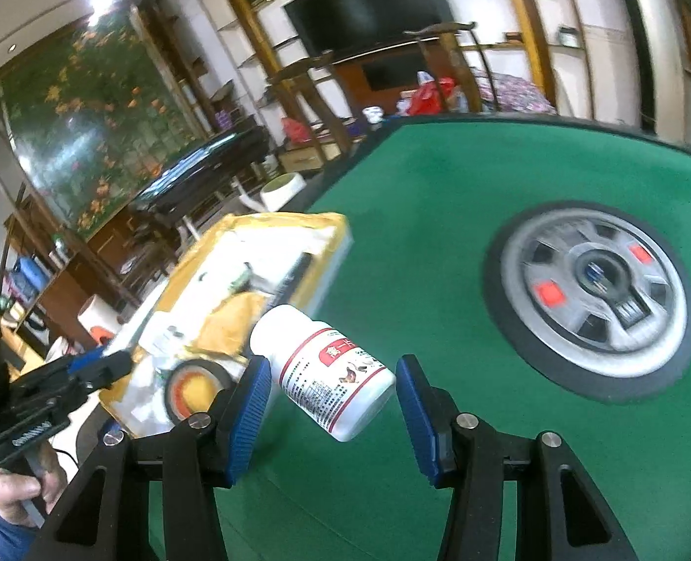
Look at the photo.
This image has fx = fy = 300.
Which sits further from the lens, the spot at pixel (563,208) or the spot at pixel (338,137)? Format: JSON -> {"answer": "spot at pixel (338,137)"}
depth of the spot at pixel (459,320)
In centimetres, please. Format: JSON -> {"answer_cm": 22.3}
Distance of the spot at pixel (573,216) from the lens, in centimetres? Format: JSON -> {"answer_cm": 24.9}
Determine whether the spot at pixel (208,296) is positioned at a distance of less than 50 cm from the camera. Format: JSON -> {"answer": true}
